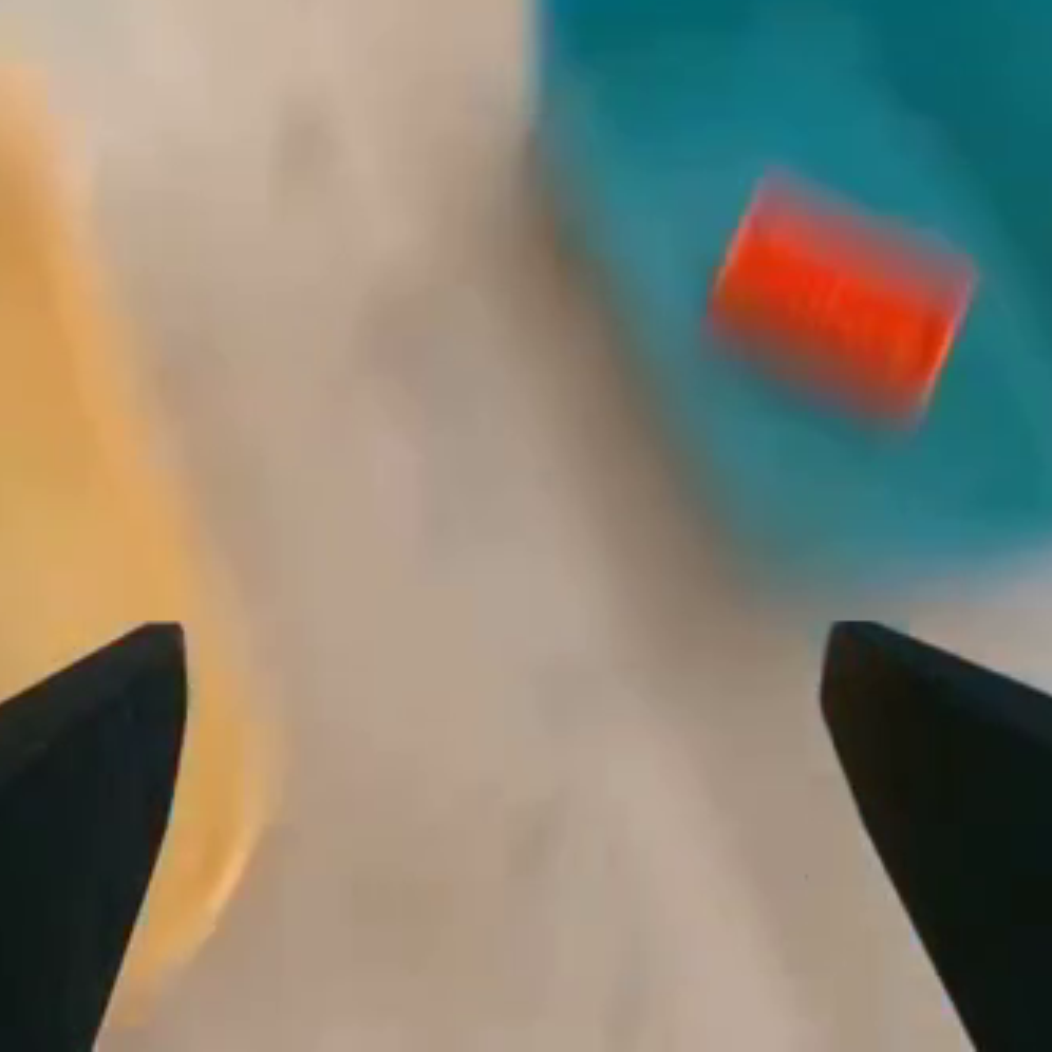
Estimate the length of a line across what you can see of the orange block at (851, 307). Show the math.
True size ≈ 6.4 cm
Opposite edges: (730, 255), (948, 350)
Apparent size = √((948 − 730)² + (350 − 255)²) = 238 px
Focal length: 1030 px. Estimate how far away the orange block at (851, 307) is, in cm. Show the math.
Distance = focal length × true size ÷ apparent size = 1030 × 6.4 ÷ 238 = 27.7 cm
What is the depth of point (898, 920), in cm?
24.7
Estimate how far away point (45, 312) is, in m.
0.28
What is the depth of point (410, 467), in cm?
27.8
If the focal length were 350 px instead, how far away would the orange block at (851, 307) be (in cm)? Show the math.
Distance = focal length × true size ÷ apparent size = 350 × 6.4 ÷ 238 = 9.4 cm
